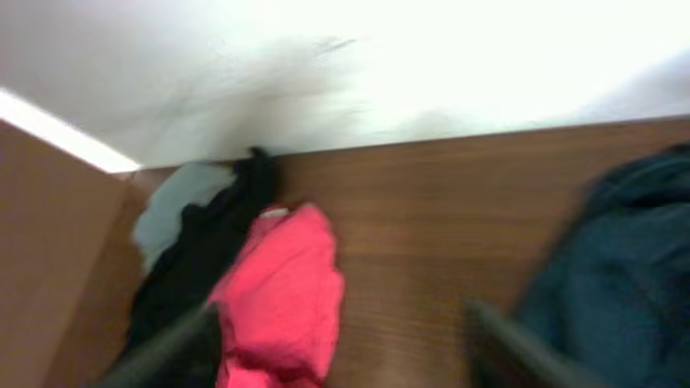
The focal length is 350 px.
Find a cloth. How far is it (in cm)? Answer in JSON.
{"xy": [276, 295], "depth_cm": 38.9}
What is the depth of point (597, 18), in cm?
26.7
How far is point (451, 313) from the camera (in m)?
0.350
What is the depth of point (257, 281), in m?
0.402
